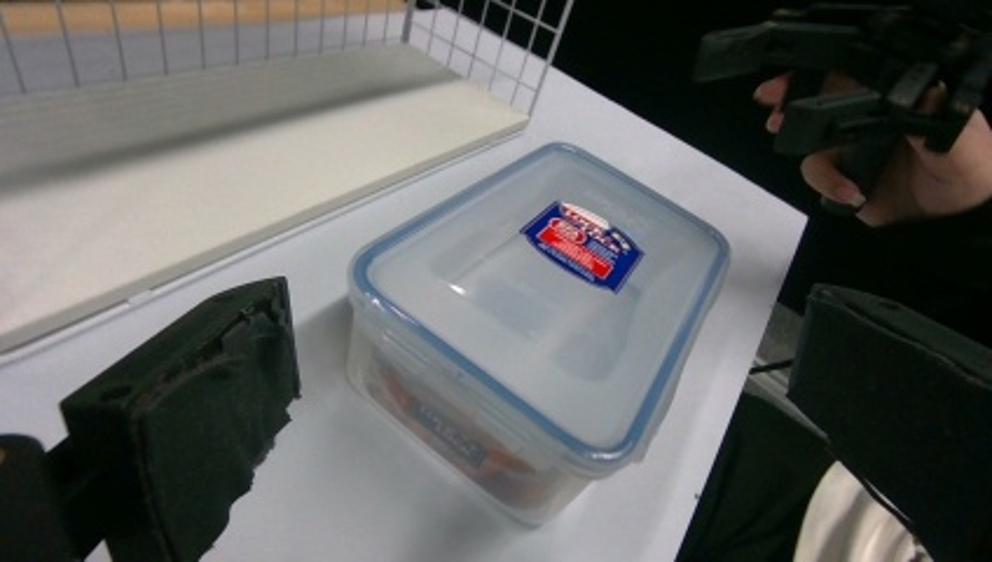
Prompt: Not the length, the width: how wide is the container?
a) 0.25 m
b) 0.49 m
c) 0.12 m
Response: c)

